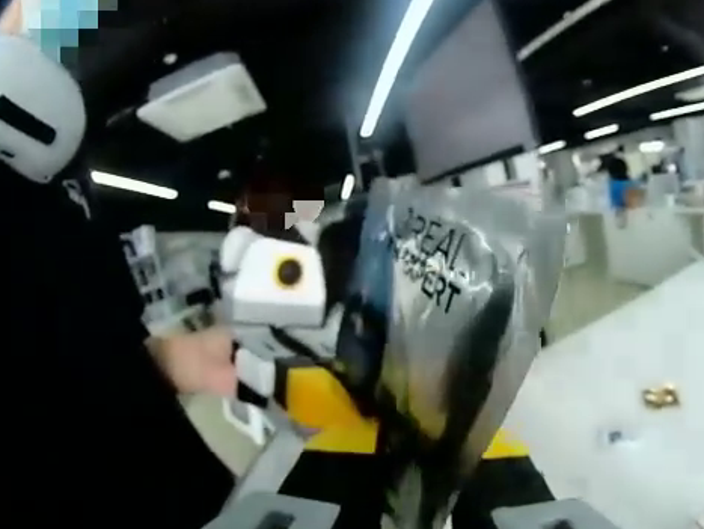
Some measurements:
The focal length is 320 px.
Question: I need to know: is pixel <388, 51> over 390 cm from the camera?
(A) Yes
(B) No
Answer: (B)

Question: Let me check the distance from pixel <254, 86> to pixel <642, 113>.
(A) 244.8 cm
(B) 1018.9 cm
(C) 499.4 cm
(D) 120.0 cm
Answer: (C)

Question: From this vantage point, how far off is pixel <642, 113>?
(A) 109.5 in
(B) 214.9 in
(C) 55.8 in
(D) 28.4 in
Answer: (A)

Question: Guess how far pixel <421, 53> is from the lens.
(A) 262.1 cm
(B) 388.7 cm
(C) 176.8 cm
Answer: (A)

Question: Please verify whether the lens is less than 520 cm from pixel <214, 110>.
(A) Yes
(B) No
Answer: (A)

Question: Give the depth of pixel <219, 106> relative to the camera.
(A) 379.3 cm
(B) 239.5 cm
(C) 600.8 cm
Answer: (B)

